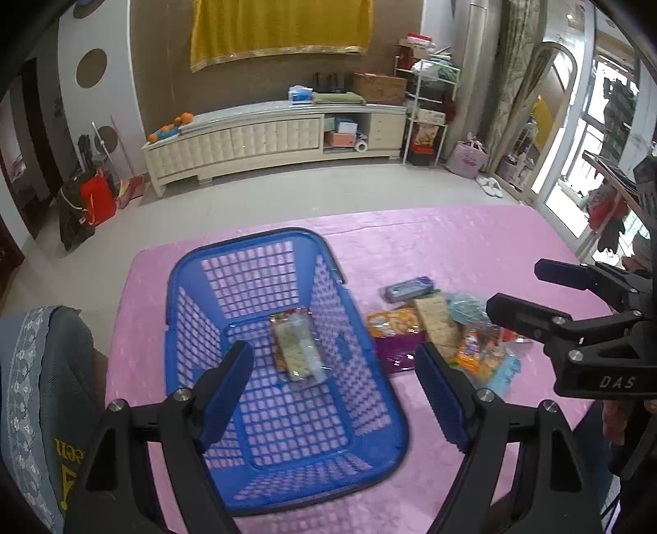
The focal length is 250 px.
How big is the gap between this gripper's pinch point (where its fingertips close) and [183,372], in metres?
0.155

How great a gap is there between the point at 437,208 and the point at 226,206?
1.067m

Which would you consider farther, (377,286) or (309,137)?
(309,137)

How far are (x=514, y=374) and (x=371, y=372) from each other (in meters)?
0.244

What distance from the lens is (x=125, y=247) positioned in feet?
3.309

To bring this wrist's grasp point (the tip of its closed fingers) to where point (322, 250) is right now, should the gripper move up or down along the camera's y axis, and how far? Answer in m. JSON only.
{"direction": "up", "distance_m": 0.061}

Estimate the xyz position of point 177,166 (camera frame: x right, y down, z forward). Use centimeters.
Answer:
(-93.0, -65.4, 119.6)

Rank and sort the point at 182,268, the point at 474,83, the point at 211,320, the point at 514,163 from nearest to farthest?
the point at 182,268 → the point at 211,320 → the point at 474,83 → the point at 514,163

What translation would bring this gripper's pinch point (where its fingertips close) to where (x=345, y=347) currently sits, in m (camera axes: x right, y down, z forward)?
(0.013, 0.032, 0.099)

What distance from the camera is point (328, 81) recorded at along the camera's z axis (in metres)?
1.329

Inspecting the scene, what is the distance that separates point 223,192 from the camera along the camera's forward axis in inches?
51.04

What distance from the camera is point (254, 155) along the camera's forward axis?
1.337 m

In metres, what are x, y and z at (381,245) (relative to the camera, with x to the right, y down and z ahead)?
(0.089, -0.056, 0.453)

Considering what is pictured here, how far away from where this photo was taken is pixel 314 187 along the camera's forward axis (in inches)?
52.97

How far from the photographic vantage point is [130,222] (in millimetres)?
1134

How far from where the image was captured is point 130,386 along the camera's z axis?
250mm

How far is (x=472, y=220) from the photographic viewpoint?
533mm

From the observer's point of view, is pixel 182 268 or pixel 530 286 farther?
pixel 530 286

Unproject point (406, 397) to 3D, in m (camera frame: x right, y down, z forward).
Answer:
(0.093, 0.153, 0.283)

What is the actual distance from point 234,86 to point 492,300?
1803 millimetres

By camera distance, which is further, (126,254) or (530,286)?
(126,254)

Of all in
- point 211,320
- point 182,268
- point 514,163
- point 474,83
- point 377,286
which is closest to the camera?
point 182,268

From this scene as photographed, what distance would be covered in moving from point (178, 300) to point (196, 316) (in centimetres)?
4.1

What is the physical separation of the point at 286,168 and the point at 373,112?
66.1 centimetres

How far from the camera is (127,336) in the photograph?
299 millimetres

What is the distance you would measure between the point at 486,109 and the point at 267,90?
159.1 centimetres

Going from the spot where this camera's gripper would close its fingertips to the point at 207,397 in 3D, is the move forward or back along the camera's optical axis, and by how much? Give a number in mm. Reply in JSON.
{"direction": "back", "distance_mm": 60}
